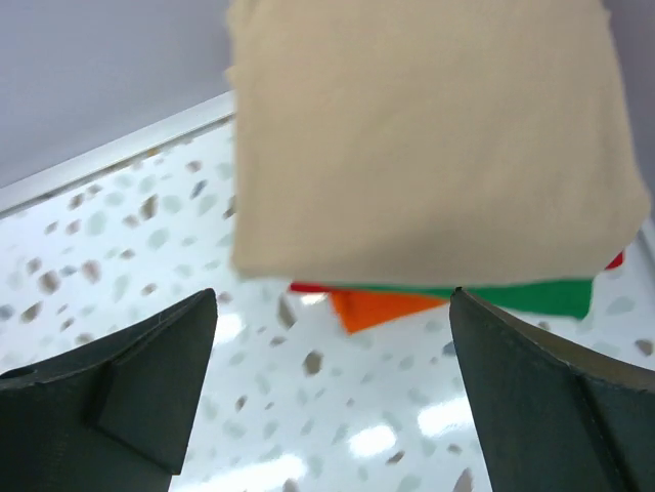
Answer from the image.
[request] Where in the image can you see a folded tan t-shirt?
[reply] (x=425, y=144)
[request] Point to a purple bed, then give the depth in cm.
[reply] Purple bed not found
